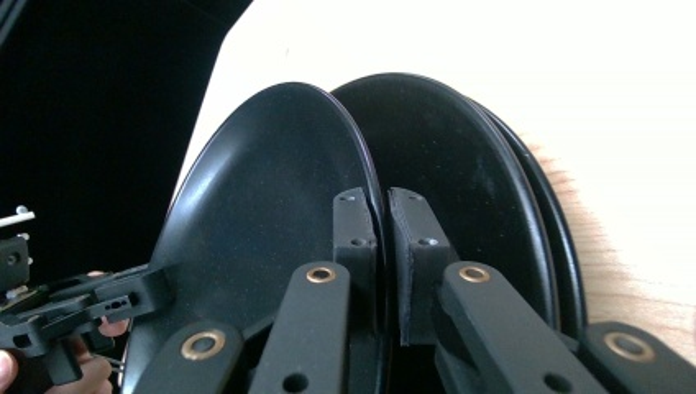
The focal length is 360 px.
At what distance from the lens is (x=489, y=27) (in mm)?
170

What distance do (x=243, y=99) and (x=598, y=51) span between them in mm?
394

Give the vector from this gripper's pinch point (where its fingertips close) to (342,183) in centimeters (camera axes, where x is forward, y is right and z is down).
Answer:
(2.6, -1.1, -1.2)

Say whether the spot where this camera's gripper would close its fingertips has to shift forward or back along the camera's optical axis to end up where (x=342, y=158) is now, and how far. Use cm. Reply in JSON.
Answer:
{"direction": "forward", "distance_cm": 2.3}

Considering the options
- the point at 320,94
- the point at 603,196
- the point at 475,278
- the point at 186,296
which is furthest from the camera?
the point at 186,296

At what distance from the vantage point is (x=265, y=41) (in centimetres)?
45.7

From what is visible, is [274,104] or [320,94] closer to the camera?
[320,94]

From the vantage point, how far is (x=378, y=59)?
23.6 centimetres

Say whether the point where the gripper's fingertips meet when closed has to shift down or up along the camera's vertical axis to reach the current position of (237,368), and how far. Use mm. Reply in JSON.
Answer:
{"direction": "down", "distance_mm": 19}

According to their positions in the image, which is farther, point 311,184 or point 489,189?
point 311,184

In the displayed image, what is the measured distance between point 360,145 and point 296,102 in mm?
74

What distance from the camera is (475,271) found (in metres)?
0.070

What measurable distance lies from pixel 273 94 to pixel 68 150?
2.638ft

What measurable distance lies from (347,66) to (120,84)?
727 millimetres

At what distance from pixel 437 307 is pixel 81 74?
3.017 feet

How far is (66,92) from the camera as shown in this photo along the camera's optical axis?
73.1 cm

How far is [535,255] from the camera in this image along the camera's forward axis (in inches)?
3.81

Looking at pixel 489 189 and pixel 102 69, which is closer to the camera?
pixel 489 189

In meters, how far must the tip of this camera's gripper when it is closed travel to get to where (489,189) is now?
0.038

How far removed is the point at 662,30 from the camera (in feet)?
0.371

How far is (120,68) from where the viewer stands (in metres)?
0.769

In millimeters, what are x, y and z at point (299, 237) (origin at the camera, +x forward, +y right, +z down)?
(168, -22, 19)

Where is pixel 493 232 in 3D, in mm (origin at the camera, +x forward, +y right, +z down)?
(112, 46, 11)

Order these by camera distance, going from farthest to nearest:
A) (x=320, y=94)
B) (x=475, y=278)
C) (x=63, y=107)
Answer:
(x=63, y=107) > (x=320, y=94) > (x=475, y=278)

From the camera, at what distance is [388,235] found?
90 millimetres

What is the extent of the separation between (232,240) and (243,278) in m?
0.024

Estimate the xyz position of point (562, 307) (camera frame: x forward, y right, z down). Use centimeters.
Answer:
(8.2, 5.0, 2.6)
